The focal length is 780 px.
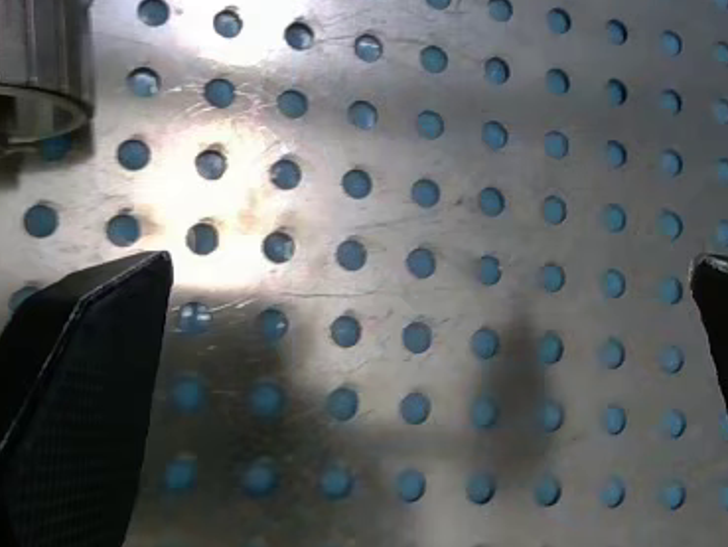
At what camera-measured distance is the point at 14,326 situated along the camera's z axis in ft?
0.255

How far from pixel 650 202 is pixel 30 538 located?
14.6 centimetres

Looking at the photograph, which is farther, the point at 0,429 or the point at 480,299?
the point at 480,299

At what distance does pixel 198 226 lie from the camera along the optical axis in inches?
5.78

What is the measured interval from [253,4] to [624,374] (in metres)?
0.107

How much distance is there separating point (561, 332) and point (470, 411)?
0.026 meters

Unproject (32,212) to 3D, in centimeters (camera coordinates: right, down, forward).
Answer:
(-5.9, -1.1, 13.8)

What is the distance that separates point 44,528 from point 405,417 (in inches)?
3.72

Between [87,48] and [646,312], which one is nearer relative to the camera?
[87,48]

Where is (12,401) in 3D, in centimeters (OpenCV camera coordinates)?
(-2.9, 1.1, 6.6)

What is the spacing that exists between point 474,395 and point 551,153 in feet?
0.180

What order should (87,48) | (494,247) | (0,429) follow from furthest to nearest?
(494,247) > (87,48) > (0,429)

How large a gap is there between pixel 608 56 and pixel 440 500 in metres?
0.102

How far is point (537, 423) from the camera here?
161mm

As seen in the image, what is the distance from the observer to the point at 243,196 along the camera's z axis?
0.149m

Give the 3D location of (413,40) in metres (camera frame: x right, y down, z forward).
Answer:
(0.011, -0.048, 0.161)

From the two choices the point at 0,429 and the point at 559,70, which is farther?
the point at 559,70

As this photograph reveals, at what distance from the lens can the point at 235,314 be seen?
0.147 metres

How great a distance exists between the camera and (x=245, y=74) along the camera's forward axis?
0.151 m

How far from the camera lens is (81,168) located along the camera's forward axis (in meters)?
0.141

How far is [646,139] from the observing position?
0.175 metres

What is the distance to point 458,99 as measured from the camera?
6.41 inches

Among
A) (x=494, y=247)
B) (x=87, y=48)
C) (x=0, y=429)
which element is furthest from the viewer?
(x=494, y=247)
